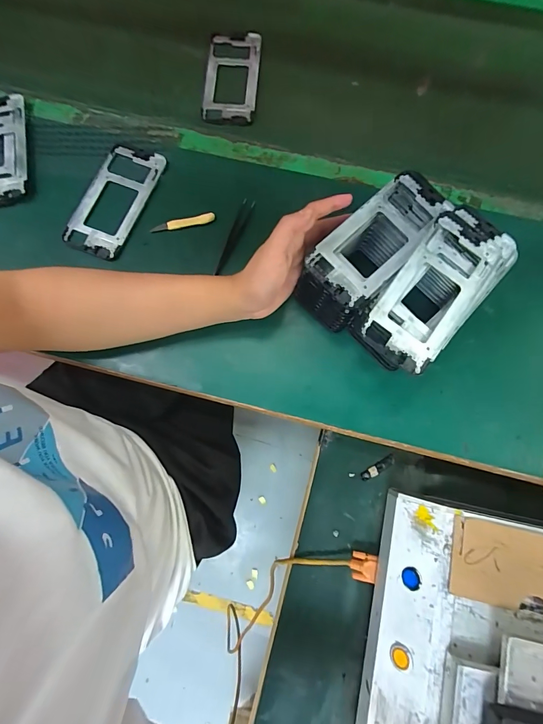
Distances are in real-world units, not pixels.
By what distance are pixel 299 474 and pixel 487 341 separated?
0.79 m

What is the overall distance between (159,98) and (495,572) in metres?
0.73

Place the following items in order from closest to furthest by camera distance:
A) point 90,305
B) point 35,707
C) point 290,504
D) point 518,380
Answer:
point 35,707
point 90,305
point 518,380
point 290,504

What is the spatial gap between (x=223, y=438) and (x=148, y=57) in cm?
58.9

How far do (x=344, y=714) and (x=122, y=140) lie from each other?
0.80 meters

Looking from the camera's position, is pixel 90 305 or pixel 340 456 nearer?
pixel 90 305

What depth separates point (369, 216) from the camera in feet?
1.21

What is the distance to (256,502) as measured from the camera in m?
1.08

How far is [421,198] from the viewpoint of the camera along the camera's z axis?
369 mm

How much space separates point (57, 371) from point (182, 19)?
54.3 cm

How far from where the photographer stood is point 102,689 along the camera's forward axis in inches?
7.77

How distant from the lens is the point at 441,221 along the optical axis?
0.34 meters

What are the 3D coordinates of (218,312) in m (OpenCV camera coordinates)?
(-0.056, -0.053, 0.368)

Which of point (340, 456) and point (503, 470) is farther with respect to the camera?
point (340, 456)

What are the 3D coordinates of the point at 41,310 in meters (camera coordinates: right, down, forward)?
(-0.233, -0.052, 0.351)

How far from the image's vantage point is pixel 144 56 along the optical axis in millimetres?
516

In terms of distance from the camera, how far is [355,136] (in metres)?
0.56

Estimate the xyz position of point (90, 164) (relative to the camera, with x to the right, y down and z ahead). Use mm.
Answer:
(-241, -262, 462)

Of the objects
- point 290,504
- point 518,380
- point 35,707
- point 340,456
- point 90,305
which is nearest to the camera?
point 35,707

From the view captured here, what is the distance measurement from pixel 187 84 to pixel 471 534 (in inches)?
27.12

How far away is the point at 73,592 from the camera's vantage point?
20.2cm

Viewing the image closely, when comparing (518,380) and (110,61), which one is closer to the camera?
(518,380)

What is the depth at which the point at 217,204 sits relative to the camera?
0.44m
